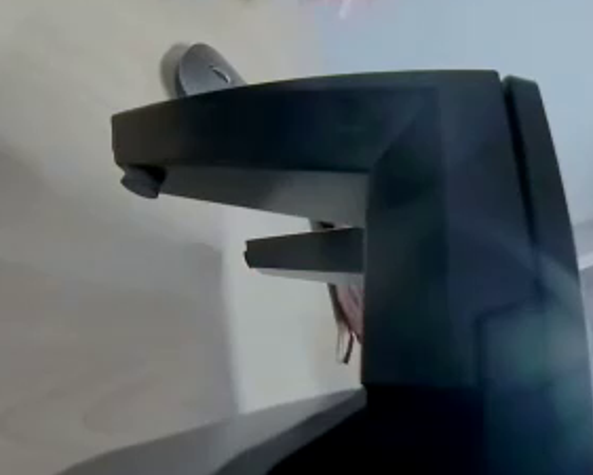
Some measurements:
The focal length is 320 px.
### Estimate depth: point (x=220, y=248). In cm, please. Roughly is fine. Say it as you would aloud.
eighteen centimetres

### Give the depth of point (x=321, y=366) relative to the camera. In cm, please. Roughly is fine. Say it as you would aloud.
twenty-two centimetres

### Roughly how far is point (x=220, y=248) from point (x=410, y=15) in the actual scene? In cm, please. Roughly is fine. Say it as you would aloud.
ninety-eight centimetres

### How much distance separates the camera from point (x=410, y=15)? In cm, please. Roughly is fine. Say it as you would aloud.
eighty centimetres

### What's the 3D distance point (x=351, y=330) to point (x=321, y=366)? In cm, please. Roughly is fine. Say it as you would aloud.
six centimetres

